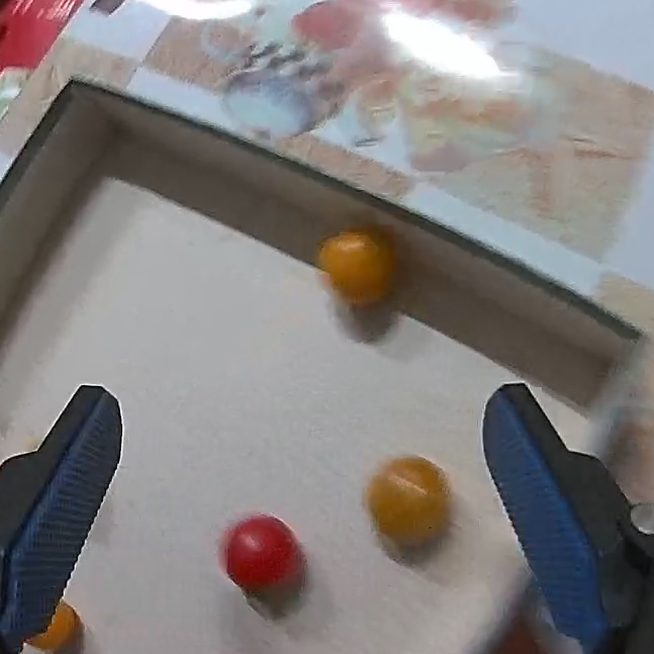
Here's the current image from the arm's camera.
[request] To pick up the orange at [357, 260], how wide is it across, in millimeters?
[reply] 21 mm
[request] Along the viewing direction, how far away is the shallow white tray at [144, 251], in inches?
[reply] 8.6 in
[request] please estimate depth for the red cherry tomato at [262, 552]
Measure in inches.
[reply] 5.9 in
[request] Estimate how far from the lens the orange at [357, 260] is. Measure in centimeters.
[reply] 17.4 cm
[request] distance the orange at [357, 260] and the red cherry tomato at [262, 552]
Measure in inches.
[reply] 3.3 in
